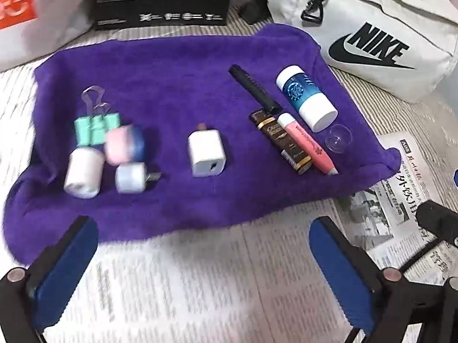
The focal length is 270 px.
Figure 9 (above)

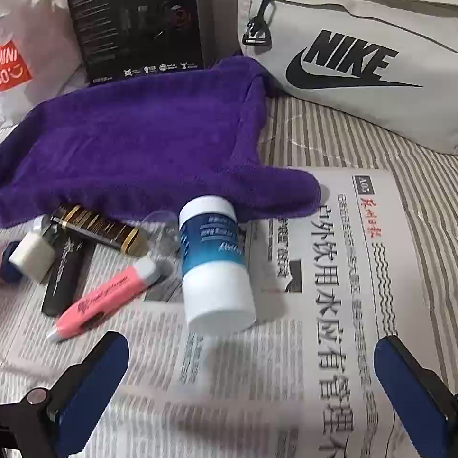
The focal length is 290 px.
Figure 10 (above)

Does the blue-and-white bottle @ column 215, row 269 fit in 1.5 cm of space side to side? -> No.
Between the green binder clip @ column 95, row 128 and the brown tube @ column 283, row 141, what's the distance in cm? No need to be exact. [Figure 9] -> 18 cm.
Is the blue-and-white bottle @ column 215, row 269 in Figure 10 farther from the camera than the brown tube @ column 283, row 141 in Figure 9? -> No.
